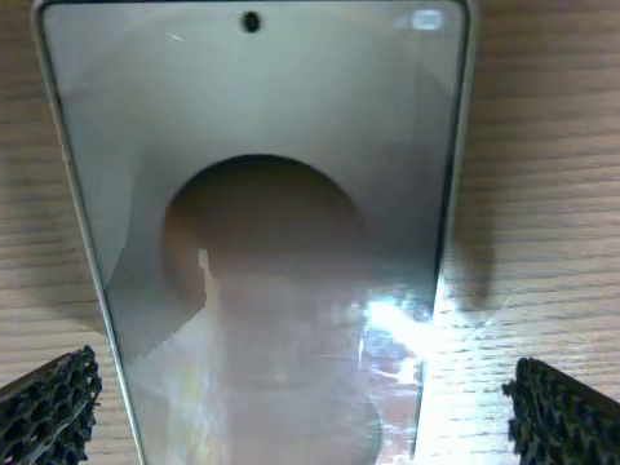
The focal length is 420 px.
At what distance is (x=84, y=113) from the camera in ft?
0.279

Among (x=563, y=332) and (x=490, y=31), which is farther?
(x=563, y=332)

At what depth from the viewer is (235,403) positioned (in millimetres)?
117

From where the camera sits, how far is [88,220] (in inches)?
3.74

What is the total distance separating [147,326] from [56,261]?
2.7 cm

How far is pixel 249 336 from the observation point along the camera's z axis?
10.8cm

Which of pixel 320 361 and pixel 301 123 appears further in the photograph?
pixel 320 361

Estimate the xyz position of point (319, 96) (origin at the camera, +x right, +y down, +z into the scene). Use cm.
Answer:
(0.2, -2.7, 8.3)

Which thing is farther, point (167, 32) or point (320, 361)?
point (320, 361)

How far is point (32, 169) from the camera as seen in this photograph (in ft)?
0.302

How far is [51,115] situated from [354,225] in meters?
0.069

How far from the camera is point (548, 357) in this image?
4.50 inches

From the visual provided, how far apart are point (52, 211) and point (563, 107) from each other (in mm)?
115

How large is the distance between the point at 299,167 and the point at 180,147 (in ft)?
0.082

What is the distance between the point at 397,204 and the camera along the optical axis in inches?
3.69

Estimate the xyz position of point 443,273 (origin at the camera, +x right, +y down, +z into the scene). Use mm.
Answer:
(33, 10, 103)

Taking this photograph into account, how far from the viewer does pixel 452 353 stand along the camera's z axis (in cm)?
11.3

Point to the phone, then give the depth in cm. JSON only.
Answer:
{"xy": [258, 233], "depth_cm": 9.6}
